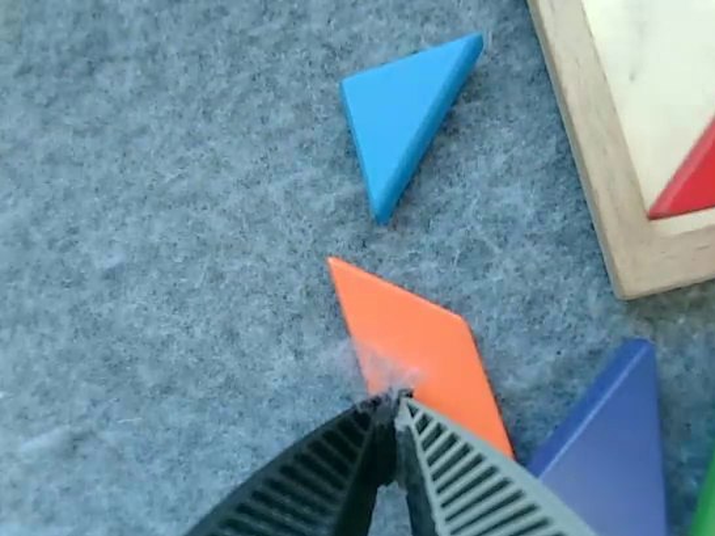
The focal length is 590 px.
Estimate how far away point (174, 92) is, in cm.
15.3
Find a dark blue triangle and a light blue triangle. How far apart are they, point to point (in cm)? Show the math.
Dark blue triangle: pixel (600, 461), depth ≈ 11.6 cm
Light blue triangle: pixel (397, 101), depth ≈ 13.4 cm
Offset across the image ≈ 8.7 cm
Depth offset = 13.4 - 11.6 = 1.8 cm
Total distance = √(offset across the image² + depth offset²) = √(8.7² + 1.8²) = 8.9 cm
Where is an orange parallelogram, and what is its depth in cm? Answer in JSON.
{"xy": [411, 341], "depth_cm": 12.8}
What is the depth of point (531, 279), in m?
0.134
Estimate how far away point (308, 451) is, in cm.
10.4
